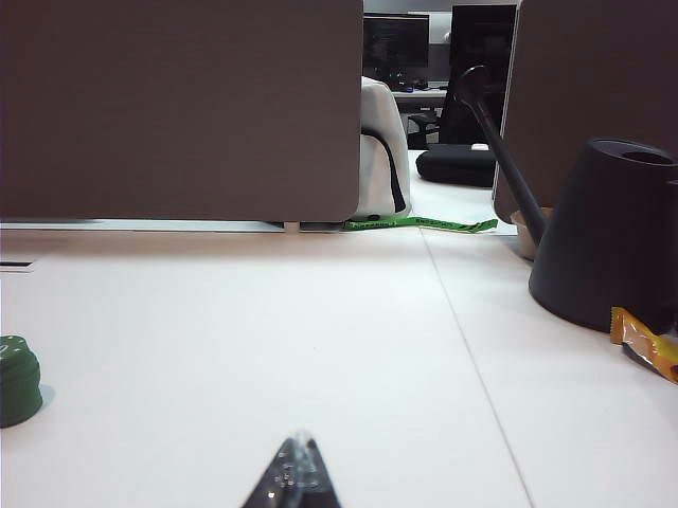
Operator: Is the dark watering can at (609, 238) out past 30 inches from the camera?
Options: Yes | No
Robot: No
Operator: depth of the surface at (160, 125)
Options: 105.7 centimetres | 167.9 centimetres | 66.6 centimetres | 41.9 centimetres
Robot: 66.6 centimetres
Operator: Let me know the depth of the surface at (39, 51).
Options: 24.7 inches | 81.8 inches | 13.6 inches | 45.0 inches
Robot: 24.7 inches
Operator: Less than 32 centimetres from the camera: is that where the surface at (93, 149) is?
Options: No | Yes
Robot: No
